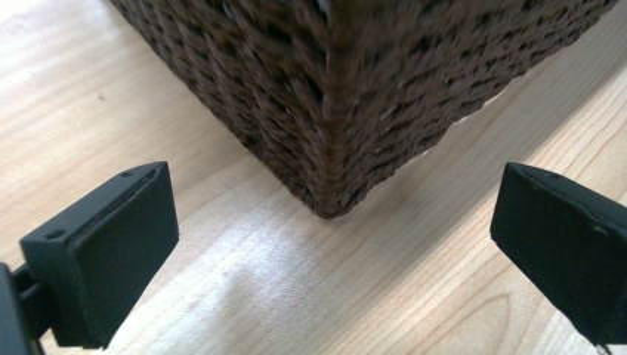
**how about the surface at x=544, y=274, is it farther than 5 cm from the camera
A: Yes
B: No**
A: Yes

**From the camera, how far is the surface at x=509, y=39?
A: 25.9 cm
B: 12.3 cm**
B: 12.3 cm

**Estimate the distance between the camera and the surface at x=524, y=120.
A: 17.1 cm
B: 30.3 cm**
A: 17.1 cm

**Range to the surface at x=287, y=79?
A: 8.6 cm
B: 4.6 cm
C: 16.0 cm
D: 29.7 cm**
A: 8.6 cm

